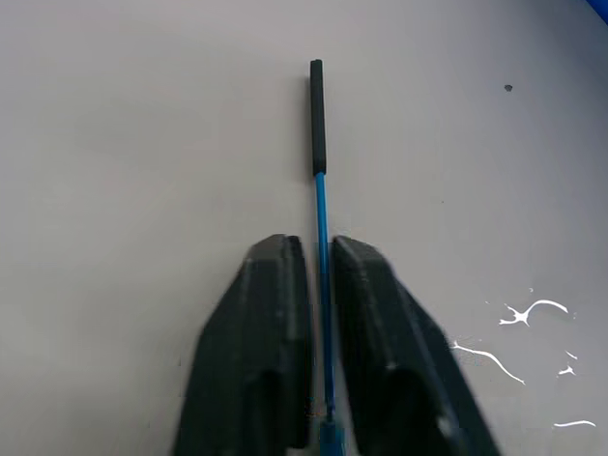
Please tell me the depth of the spot at pixel [138, 272] as seen from the camera. [inches]
3.8
Where along the depth axis is the spot at pixel [363, 439], counting from the camera, in inches?
2.7
Nearer to camera: the spot at pixel [391, 164], or the spot at pixel [256, 282]?
spot at pixel [256, 282]
How far away does the spot at pixel [536, 307] sit from the point where this was shot, in inches?
4.1
Depth of the spot at pixel [566, 386] from the viewer, in inches?
3.9
